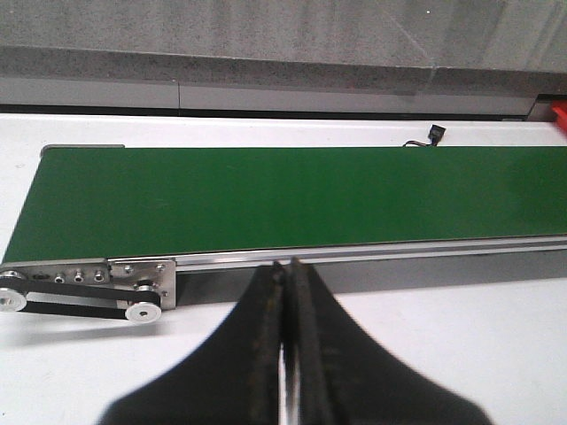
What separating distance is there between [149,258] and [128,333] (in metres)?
0.07

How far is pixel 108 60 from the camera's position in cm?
56.6

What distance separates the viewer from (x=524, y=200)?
0.47 metres

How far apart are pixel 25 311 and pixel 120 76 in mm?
351

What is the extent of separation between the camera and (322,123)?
0.68 m

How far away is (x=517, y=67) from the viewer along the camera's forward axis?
26.98 inches

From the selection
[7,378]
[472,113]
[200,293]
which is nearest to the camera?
[7,378]

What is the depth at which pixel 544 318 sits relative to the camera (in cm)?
44.1

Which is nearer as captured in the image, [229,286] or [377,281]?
[229,286]

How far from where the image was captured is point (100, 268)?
0.34 metres

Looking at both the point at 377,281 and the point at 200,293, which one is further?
the point at 377,281

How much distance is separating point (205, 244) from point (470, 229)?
0.25 m

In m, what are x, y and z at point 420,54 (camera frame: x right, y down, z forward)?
(0.211, -0.215, 0.679)

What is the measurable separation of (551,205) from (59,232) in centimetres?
48.0

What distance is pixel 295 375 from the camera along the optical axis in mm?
84

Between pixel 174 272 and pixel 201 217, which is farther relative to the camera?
pixel 201 217

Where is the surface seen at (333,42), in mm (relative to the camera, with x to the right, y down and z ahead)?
(76, -234, 677)

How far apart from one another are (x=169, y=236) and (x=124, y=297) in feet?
0.19

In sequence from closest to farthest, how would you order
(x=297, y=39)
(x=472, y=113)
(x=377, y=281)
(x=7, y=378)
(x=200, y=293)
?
(x=7, y=378), (x=200, y=293), (x=377, y=281), (x=297, y=39), (x=472, y=113)

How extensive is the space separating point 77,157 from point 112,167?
3.9 centimetres

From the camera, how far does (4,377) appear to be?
334 millimetres

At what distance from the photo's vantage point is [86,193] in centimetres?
39.8

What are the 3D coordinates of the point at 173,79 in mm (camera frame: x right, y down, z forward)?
(-152, -156, 598)
